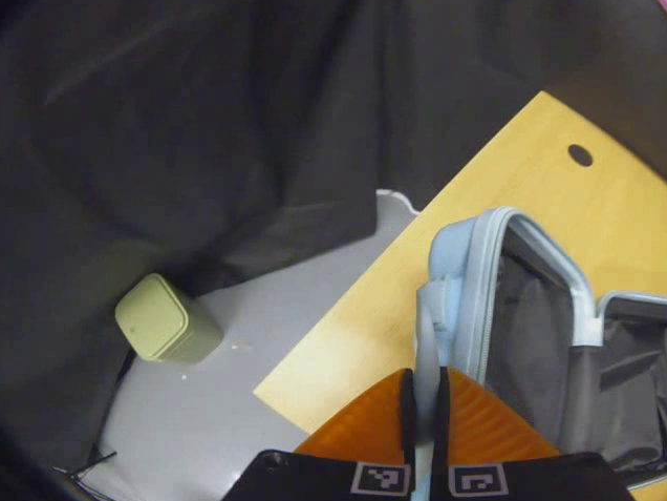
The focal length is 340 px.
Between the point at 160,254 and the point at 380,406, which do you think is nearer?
the point at 380,406

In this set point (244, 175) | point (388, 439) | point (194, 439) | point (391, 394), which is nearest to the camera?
point (388, 439)

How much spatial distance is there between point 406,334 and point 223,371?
854 mm

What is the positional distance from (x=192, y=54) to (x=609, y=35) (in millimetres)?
666

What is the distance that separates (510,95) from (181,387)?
1.319 metres

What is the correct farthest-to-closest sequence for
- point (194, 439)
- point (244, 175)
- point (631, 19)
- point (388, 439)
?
point (194, 439) > point (244, 175) > point (631, 19) > point (388, 439)

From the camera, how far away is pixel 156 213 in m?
0.608

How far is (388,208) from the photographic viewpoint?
1.238 meters

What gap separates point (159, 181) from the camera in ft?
1.802

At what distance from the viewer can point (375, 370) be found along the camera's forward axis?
0.320m

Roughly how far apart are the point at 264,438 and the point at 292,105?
1.016 m

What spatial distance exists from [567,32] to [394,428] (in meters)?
0.676

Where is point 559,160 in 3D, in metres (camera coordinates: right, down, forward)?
(0.363, -0.173, 0.442)

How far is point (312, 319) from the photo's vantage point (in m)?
1.054

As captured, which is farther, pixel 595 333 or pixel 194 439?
pixel 194 439

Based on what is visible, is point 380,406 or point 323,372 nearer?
point 380,406

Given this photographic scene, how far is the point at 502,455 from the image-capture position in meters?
0.071

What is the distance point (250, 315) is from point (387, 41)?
951mm

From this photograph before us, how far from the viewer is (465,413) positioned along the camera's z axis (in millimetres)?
97

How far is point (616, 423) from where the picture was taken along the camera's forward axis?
24.9 centimetres

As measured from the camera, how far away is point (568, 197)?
0.410 metres

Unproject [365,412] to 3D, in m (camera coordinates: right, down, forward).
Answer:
(0.007, 0.064, 0.105)

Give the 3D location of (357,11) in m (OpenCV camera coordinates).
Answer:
(0.002, -0.495, 0.475)
